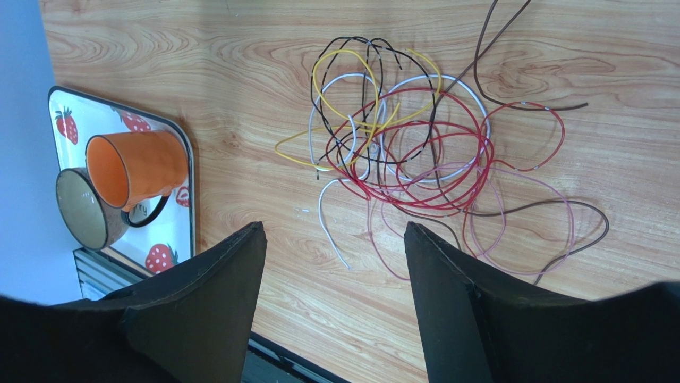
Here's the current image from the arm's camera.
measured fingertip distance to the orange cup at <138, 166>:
34 centimeters.
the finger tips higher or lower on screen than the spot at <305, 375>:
Higher.
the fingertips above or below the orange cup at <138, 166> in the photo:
Below.
